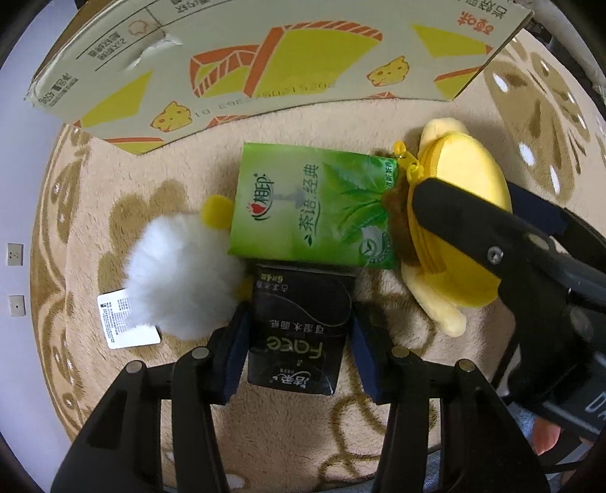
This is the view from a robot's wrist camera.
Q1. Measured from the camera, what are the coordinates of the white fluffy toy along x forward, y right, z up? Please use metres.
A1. (0.086, -0.048, -0.010)

